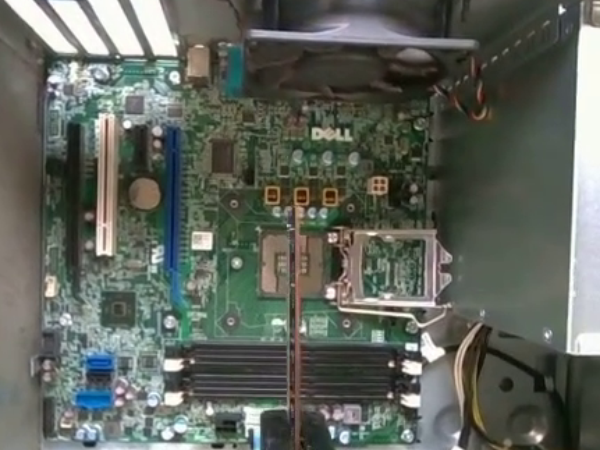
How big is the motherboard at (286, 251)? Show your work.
Actual span ≈ 24.2 cm
Edges: (45, 245), (433, 255)
Apparent span = √((433 − 45)² + (255 − 245)²) = 388 px
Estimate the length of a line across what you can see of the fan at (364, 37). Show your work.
Actual span ≈ 8.7 cm
Edges: (248, 32), (476, 42)
Apparent span = √((476 − 248)² + (42 − 32)²) = 228 px
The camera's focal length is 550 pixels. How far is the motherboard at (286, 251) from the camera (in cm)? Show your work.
Depth = focal length × actual span ÷ apparent span = 550 × 24.2 ÷ 388 = 34.3 cm
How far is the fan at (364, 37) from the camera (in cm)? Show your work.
Depth = focal length × actual span ÷ apparent span = 550 × 8.7 ÷ 228 = 21.0 cm
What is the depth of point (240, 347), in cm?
35.0
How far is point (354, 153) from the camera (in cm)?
34.3
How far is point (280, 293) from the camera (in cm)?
35.2
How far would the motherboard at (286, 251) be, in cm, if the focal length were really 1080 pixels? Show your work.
Depth = focal length × actual span ÷ apparent span = 1080 × 24.2 ÷ 388 = 67.4 cm
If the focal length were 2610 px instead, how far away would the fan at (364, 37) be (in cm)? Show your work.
Depth = focal length × actual span ÷ apparent span = 2610 × 8.7 ÷ 228 = 99.6 cm
